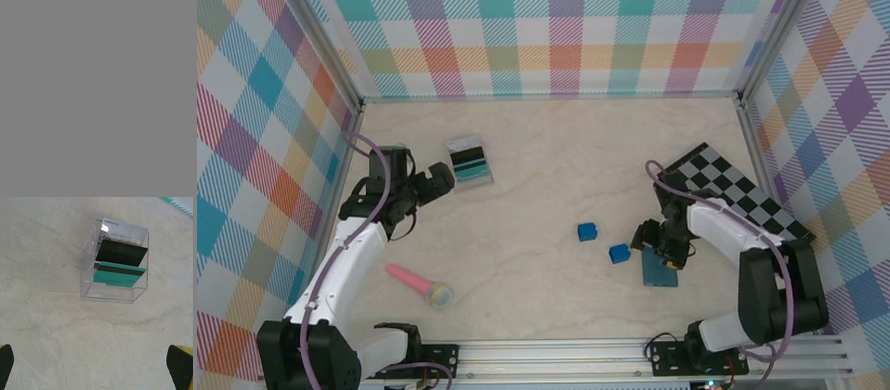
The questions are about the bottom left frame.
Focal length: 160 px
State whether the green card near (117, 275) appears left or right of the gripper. right
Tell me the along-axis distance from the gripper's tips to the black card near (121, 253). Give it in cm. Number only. 19.5
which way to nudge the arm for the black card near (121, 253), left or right right
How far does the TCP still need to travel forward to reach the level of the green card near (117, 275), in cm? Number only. 18.9
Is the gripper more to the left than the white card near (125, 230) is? Yes.
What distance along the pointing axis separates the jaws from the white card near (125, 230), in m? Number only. 0.210
